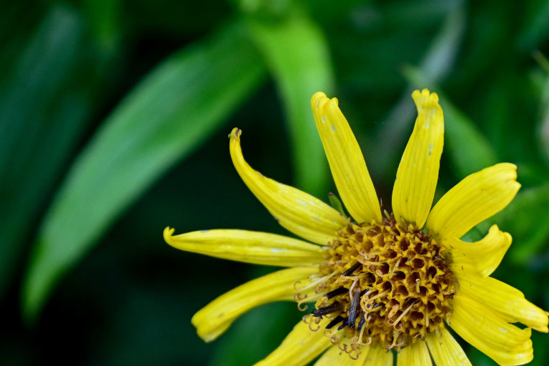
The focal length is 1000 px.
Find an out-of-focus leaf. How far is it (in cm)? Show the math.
Pixel: (141, 149)
Edge pixels: (23, 304), (246, 28)
Span in pixels = √((246 − 23)² + (304 − 28)²) = 355 px
Physical span ≈ 6.4 cm
Depth = focal length × physical span / span in pixels = 1000 × 6.4 / 355 = 18.0 cm
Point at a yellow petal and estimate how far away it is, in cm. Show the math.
Pixel: (246, 246)
Edge pixels: (164, 237), (322, 255)
Span in pixels = √((322 − 164)² + (255 − 237)²) = 159 px
Physical span ≈ 2.3 cm
Depth = focal length × physical span / span in pixels = 1000 × 2.3 / 159 = 14.5 cm
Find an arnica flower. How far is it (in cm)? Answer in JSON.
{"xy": [381, 288], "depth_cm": 14.7}
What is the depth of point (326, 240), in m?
0.15
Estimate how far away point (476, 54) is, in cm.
19.5
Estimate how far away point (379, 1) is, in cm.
20.7
